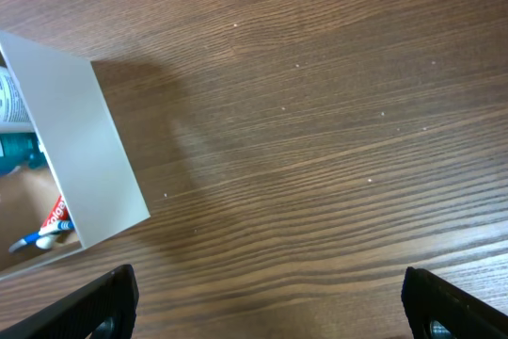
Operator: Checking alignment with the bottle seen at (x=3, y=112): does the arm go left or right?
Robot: left
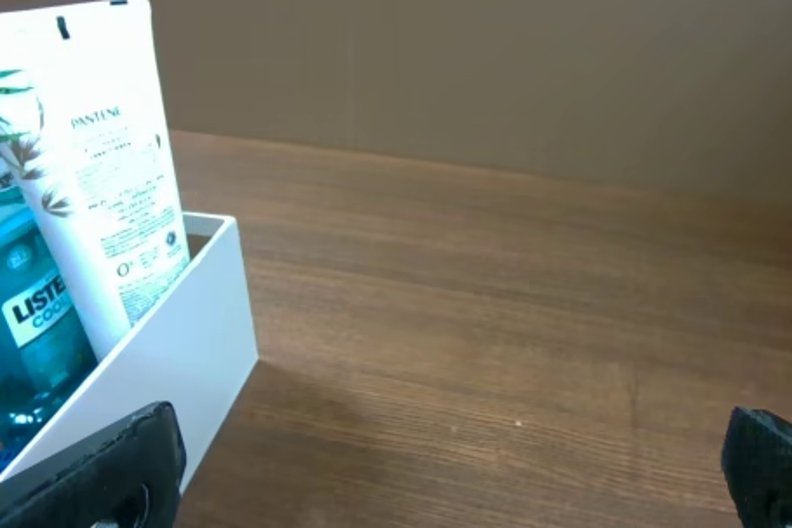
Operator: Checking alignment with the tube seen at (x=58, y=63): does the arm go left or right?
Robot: left
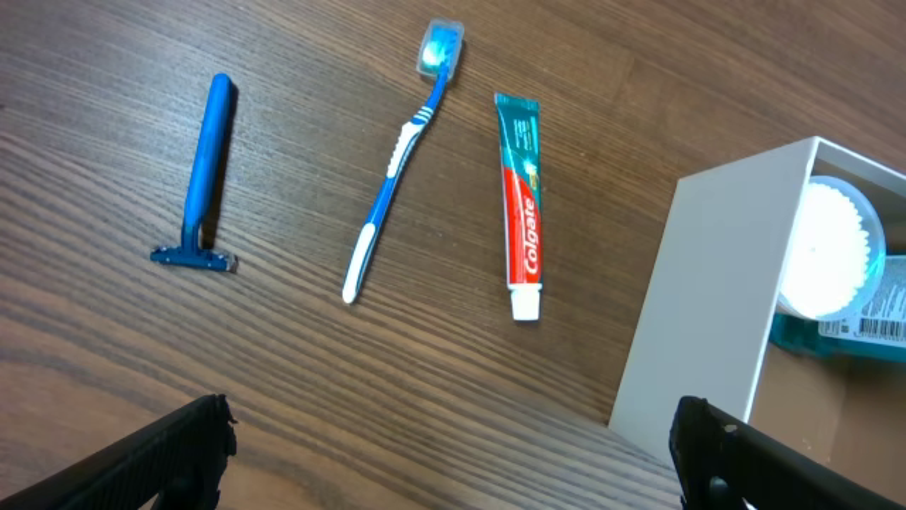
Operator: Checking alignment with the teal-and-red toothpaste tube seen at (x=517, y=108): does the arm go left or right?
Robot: right
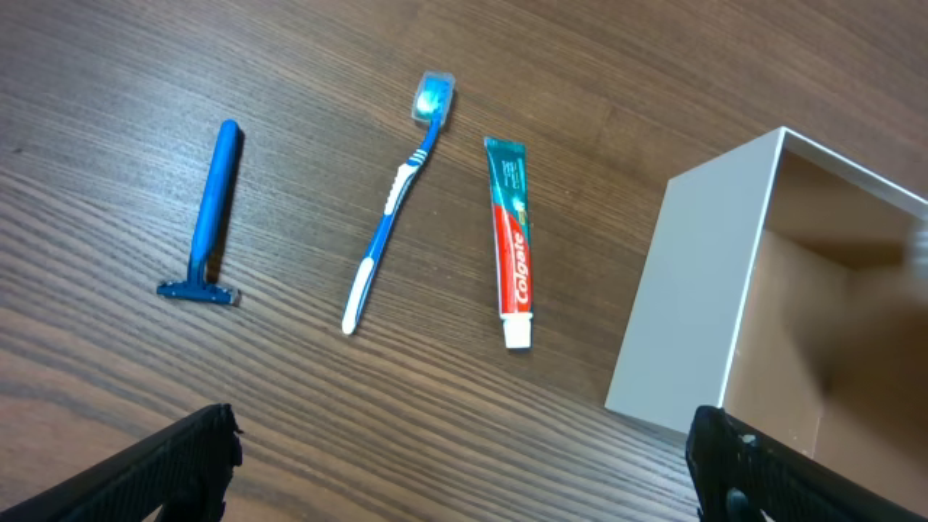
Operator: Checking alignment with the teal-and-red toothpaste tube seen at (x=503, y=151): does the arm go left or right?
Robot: right
